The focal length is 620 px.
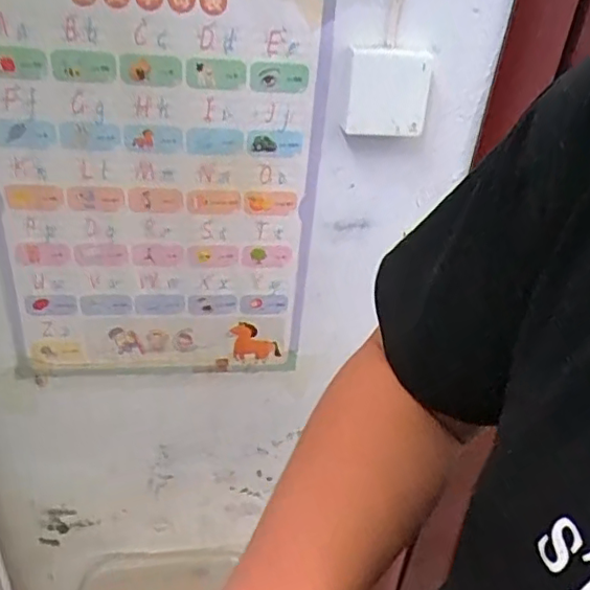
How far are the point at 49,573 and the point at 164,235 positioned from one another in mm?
641

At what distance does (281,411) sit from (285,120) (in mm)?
419

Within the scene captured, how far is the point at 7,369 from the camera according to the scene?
777 mm

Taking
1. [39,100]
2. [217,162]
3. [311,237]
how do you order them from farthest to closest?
[311,237] → [217,162] → [39,100]

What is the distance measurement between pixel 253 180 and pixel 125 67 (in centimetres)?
18.3

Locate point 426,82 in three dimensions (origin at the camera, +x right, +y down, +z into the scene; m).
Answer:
(0.139, -0.225, 0.655)

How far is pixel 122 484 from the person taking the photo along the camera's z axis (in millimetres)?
941

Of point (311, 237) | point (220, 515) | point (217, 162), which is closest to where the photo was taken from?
point (217, 162)

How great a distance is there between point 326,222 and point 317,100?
0.484ft

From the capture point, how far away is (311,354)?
854mm

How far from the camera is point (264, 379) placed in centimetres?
86.4

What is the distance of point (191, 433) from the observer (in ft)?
2.953

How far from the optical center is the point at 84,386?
82.2cm

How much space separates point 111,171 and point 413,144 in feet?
1.108

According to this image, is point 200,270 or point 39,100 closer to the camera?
point 39,100

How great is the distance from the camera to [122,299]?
770 mm

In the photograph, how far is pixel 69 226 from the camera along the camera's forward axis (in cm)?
70.1

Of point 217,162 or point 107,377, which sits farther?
point 107,377

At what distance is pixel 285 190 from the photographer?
0.723m

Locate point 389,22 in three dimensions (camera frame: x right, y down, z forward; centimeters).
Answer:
(9.7, -28.0, 63.5)

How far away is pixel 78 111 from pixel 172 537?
706 mm

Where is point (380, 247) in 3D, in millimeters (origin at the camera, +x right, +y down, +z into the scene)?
(109, -61, 793)

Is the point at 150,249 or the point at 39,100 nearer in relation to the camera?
the point at 39,100
